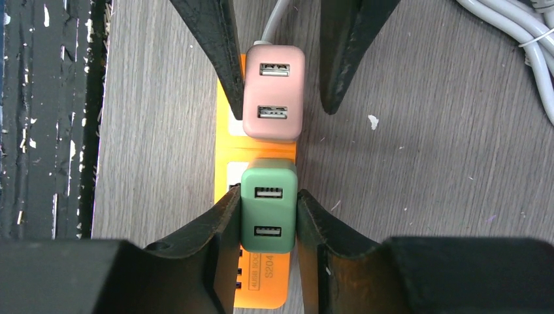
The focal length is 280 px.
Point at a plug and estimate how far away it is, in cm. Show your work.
Position in the image: (276, 62)
Edge pixels: (271, 140), (276, 45)
Size in pixels = √((276 - 271)² + (140 - 45)²) = 95 px
Actual size ≈ 3.9 cm
Distance = focal length · actual size / size in pixels = 280 · 3.9 / 95 = 11.5 cm
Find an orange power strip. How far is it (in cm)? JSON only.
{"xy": [264, 268], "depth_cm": 17.1}
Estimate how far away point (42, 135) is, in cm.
20.0
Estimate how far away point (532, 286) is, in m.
0.030
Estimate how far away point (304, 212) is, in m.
0.111
